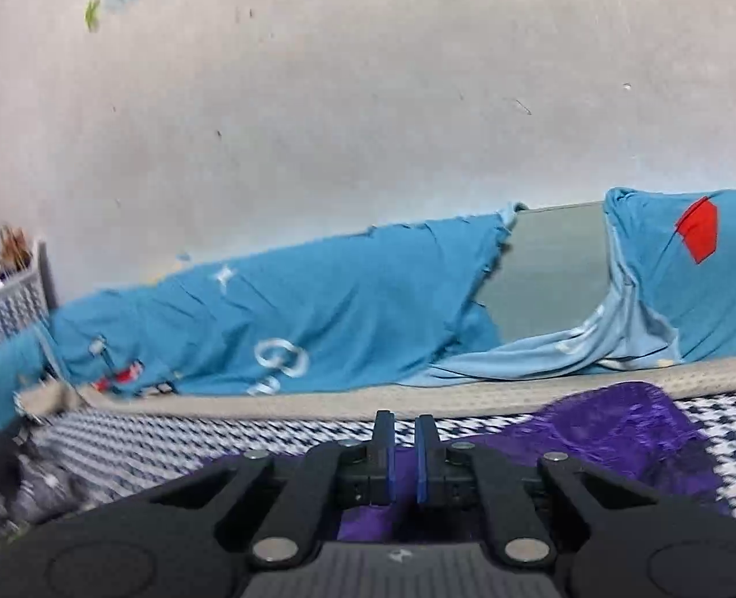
Would you say point column 142, row 342 sits under 1 m away from the camera? True or false?
True.
distance from camera to point column 457, row 11?
0.398 m.
Give me the range from the camera to point column 732, row 233.
0.303 m.
Which one's nearer, point column 672, row 424 or point column 392, row 262?
Point column 672, row 424.
I want the depth gap: how far behind point column 493, row 345 is point column 195, row 156?
0.167 m.
From point column 732, row 233, how far is point column 142, row 342?
0.785 m.
